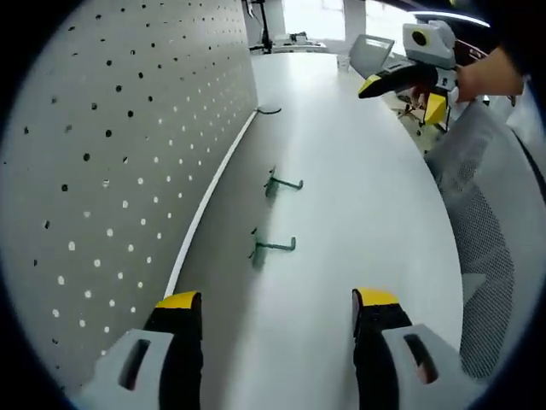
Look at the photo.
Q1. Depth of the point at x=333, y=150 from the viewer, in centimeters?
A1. about 26.9 cm

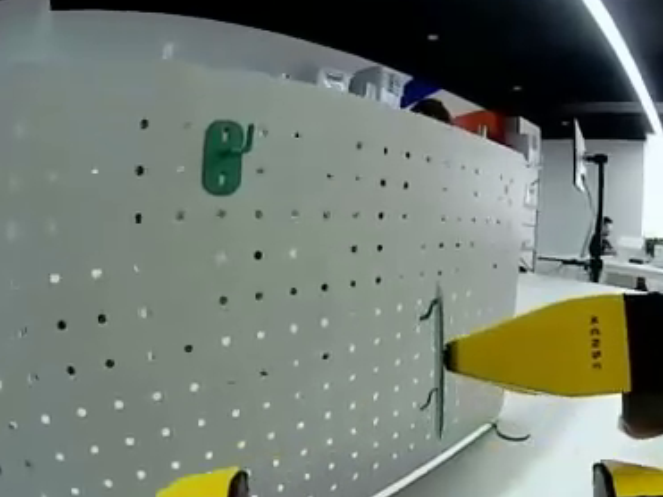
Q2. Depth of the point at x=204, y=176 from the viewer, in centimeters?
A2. about 21.3 cm

